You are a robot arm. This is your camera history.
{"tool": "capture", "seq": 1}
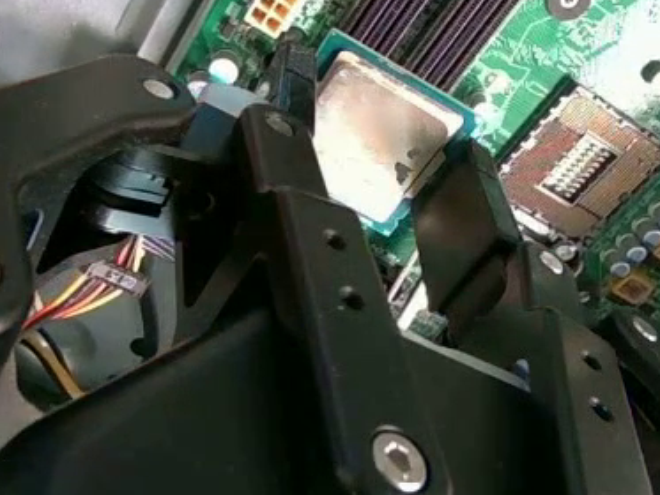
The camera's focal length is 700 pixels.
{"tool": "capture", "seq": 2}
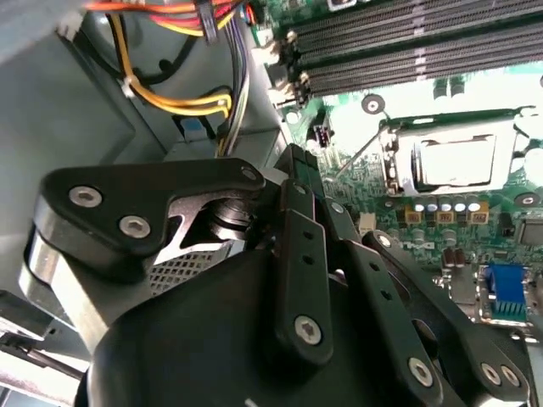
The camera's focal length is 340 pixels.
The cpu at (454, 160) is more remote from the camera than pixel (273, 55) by 3 cm.
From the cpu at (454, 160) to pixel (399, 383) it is 14 cm.
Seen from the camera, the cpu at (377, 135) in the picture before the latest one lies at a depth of 15 cm.
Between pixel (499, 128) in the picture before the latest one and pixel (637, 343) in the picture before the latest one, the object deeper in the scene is pixel (499, 128) in the picture before the latest one.
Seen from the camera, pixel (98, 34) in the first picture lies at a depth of 21 cm.
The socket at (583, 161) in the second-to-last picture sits 21 cm from the camera.
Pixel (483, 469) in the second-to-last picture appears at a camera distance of 8 cm.
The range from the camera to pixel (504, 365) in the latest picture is 9 cm.
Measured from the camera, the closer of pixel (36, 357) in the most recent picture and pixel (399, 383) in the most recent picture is pixel (399, 383) in the most recent picture.
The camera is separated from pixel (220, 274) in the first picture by 10 cm.
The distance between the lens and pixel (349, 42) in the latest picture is 14 cm.
